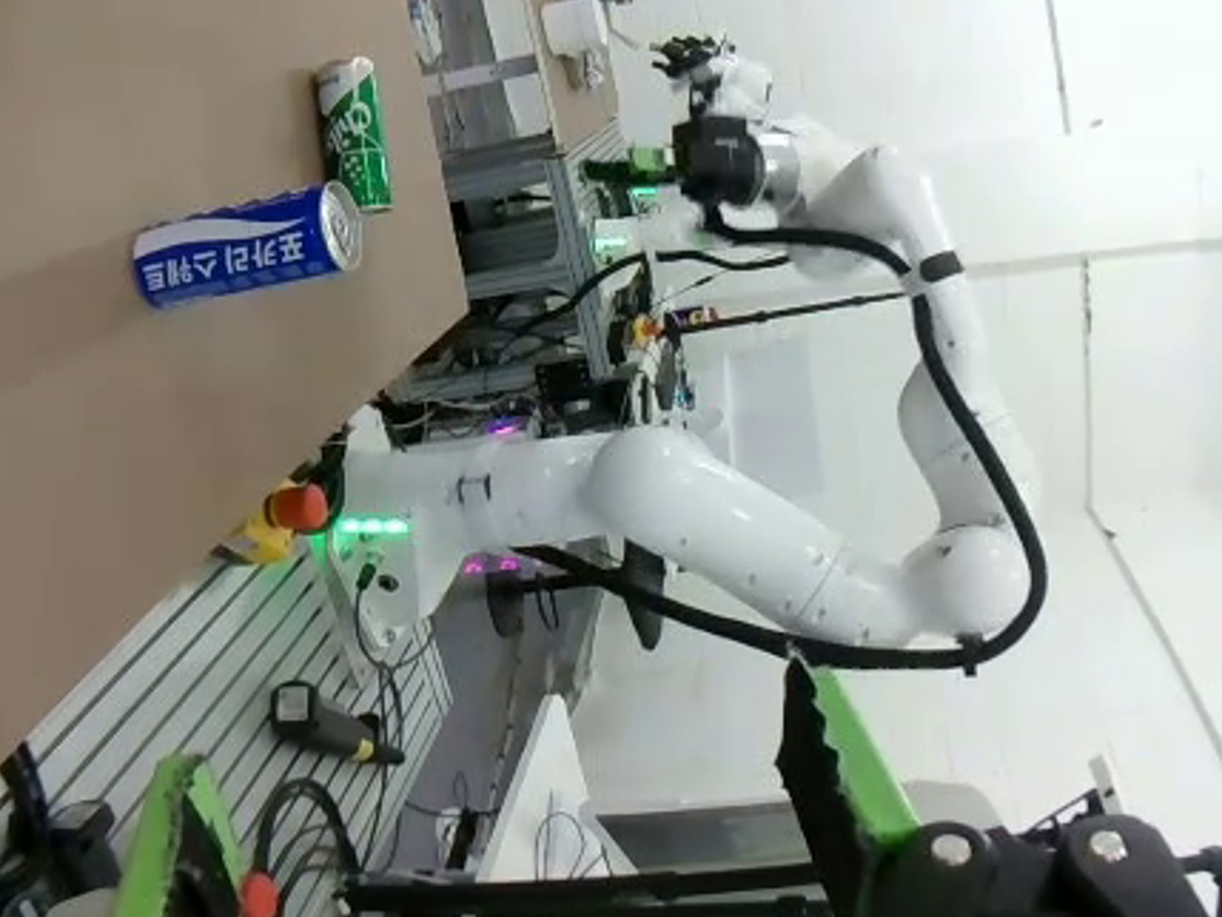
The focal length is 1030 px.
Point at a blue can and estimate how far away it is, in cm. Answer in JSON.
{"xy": [294, 234], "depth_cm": 55.8}
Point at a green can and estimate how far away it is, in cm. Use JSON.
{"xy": [346, 84], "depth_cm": 82.9}
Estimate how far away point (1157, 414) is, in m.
3.843
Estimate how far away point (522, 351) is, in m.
3.072
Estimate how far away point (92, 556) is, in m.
0.522
